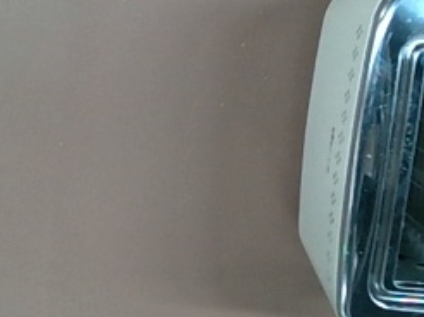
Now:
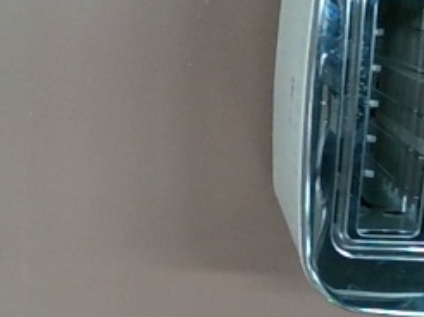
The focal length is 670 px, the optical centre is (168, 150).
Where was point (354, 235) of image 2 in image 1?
[390, 286]
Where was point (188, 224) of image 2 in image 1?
[210, 262]
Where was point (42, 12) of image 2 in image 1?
[80, 45]
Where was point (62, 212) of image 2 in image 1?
[86, 243]
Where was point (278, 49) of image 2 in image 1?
[312, 95]
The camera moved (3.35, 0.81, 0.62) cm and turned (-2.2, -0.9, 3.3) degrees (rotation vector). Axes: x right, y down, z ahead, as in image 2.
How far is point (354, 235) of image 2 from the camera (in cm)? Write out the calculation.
Match in image 1: (390, 286)
Lens distortion: small
Without the rotation = (390, 286) rotated by (2.2, 0.9, -3.3) degrees = (407, 247)
Disparity in x = 407 - 354 = 53 px
Pixels from centre = 407 - 168 = 239 px
Depth = (focal length * move right - pixels from centre * move ahead) / disparity = (670 * 3.35 - 239 * 0.62) / 53 = (2244.5 - 148.18) / 53 = 2096.32 / 53 = 39.6 cm
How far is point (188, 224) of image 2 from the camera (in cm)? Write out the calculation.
Match in image 1: (210, 262)
Lens distortion: small
Without the rotation = (210, 262) rotated by (2.2, 0.9, -3.3) degrees = (226, 233)
Disparity in x = 226 - 188 = 38 px
Pixels from centre = 226 - 168 = 58 px
Depth = (focal length * move right - pixels from centre * move ahead) / disparity = (670 * 3.35 - 58 * 0.62) / 38 = (2244.5 - 35.96) / 38 = 2208.54 / 38 = 58.1 cm
